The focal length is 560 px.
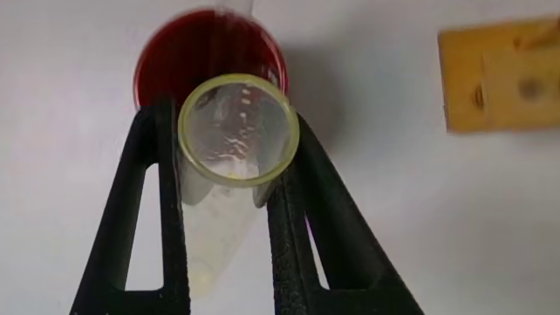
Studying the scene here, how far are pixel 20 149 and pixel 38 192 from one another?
36 mm

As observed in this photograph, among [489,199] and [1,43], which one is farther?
[1,43]

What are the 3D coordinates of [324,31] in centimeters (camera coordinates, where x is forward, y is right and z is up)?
(38.3, 2.8, 8.4)

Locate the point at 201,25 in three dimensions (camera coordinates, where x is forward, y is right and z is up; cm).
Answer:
(30.6, -4.4, 7.3)

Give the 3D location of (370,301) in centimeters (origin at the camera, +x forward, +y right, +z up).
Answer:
(8.3, 1.2, -2.0)

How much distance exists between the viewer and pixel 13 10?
40.2 cm

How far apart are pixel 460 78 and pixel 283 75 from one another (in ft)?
0.420

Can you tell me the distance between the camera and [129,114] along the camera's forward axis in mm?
392

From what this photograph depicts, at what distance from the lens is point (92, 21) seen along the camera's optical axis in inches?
15.62

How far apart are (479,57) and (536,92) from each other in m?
0.081

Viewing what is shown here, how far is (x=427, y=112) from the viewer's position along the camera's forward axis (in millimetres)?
376

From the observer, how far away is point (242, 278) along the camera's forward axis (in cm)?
38.2

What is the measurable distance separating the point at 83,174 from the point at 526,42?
29.6 centimetres

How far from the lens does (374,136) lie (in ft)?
1.242

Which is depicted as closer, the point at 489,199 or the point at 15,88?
the point at 489,199

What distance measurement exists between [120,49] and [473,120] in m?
0.237

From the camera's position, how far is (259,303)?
380mm

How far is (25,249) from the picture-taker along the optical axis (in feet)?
1.300

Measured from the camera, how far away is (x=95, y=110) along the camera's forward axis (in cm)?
39.4

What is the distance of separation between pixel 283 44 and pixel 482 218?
0.540 feet
